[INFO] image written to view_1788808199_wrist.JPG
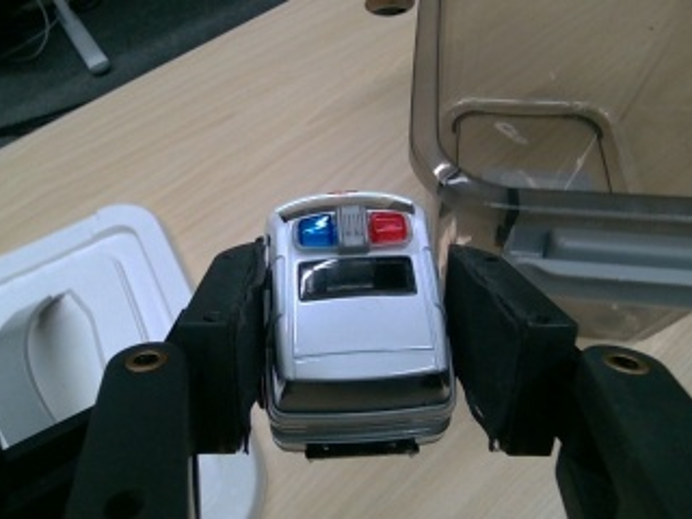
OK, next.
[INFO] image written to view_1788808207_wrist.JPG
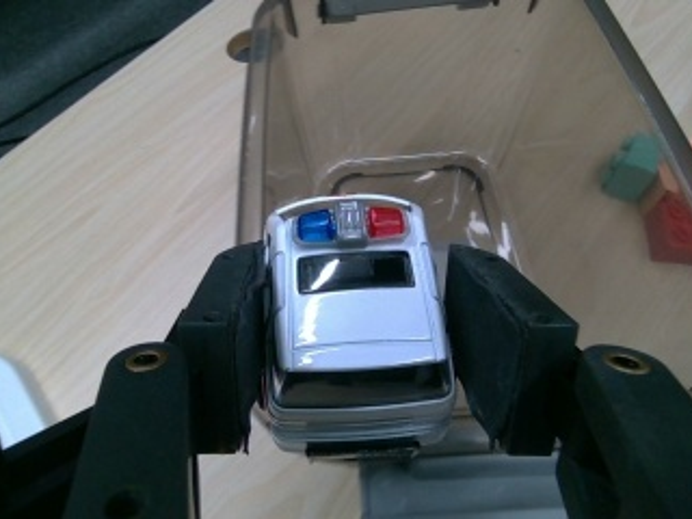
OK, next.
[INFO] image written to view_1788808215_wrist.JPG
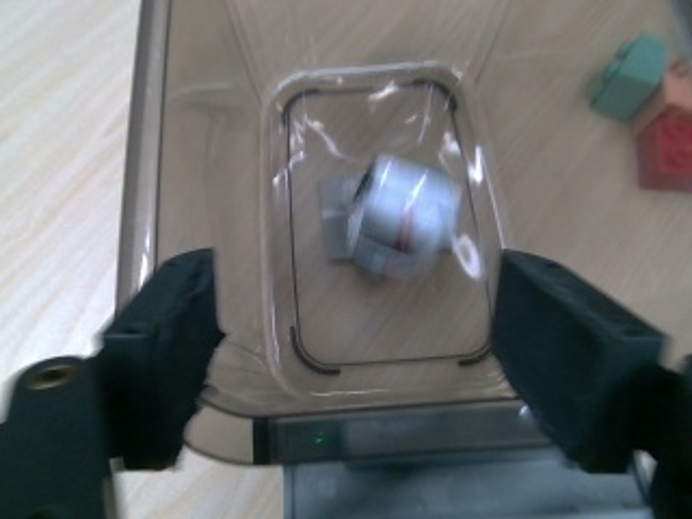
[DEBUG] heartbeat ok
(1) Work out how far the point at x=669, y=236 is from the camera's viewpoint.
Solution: It's 25.7 cm away.
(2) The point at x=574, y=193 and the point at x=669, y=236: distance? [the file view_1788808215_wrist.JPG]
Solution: ~5.2 cm
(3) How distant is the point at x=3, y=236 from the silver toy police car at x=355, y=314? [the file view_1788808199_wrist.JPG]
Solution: 35.6 cm or so.
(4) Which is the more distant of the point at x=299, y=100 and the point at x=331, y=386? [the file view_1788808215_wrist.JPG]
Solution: The point at x=299, y=100, I'd say.
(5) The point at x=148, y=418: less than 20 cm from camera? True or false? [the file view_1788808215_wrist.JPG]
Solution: true
